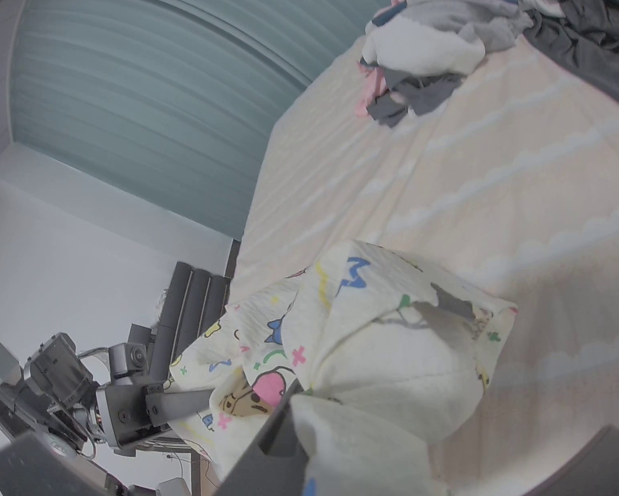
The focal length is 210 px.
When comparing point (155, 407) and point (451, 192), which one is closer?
point (155, 407)

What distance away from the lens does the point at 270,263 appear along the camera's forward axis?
420mm

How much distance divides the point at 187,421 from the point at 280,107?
60.10 inches

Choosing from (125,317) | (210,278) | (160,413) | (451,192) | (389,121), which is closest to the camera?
(160,413)

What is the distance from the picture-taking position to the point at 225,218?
2.06 metres

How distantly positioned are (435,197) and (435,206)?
0.01m

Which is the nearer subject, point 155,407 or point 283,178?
point 155,407

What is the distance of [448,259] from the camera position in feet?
0.50

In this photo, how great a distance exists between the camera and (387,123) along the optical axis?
11.38 inches

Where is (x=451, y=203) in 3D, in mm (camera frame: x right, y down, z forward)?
(130, -43, 169)

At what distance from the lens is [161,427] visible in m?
0.13

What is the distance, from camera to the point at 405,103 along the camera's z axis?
26.0 centimetres

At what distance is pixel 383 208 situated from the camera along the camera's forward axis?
9.16 inches

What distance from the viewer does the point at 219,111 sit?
121.4cm

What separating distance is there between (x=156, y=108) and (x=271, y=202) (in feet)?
4.51

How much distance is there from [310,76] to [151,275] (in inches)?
76.83

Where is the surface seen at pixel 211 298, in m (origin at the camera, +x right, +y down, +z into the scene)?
(-0.926, 0.454, 1.816)

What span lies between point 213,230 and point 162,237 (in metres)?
0.55

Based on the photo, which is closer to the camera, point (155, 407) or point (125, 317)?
point (155, 407)

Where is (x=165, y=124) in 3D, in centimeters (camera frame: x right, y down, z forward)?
(-103.0, -90.8, 121.0)

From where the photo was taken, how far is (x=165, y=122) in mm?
1202

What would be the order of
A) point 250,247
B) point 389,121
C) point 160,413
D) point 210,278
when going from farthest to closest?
point 210,278, point 250,247, point 389,121, point 160,413

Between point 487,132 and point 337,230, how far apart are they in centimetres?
21.3
